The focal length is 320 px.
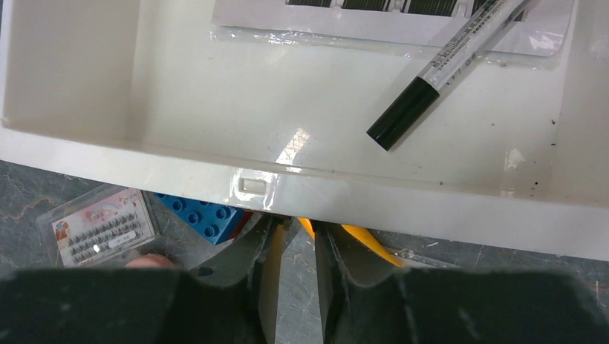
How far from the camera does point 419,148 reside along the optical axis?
157 mm

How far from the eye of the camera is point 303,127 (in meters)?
0.168

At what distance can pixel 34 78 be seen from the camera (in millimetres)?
142

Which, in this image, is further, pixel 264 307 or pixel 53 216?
pixel 53 216

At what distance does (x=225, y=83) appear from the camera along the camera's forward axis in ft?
0.582

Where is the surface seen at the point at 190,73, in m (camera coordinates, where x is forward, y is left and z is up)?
(0.183, 0.065, 0.057)

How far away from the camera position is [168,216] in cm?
28.3

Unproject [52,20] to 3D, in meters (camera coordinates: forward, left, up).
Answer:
(0.146, 0.116, 0.070)

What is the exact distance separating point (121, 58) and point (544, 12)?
8.46 inches

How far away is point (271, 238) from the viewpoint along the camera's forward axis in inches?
3.98

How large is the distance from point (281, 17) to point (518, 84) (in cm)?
11.9

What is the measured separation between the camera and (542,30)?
141mm

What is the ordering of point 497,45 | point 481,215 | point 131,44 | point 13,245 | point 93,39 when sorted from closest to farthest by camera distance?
point 481,215 < point 497,45 < point 93,39 < point 131,44 < point 13,245

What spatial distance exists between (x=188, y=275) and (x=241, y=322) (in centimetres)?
2.6

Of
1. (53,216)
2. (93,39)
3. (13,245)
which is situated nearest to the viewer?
(93,39)

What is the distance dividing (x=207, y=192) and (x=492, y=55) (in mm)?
138

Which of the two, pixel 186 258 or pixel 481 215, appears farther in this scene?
pixel 186 258

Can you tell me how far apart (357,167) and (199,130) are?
9.1 cm

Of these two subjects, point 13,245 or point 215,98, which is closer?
point 215,98

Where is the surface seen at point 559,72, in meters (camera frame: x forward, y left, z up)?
(0.143, -0.113, 0.044)

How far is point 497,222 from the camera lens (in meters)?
0.094

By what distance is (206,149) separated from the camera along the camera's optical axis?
0.595 ft

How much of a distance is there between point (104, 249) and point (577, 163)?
34.7 centimetres
